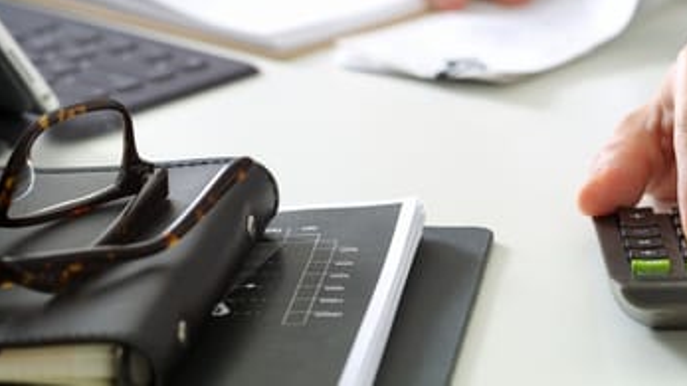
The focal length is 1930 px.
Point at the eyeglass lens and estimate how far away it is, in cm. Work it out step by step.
Pixel: (66, 155)
Opposite edges: (8, 210), (121, 121)
Size in the image = √((121 − 8)² + (210 − 121)²) = 144 px
Physical size ≈ 5.2 cm
Depth = focal length × physical size / size in the image = 1930 × 5.2 / 144 = 69.7 cm
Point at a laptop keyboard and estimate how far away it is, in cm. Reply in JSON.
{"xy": [111, 58], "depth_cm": 78.4}
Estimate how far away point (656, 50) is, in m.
0.810
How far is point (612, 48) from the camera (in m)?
0.811
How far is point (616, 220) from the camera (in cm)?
62.8
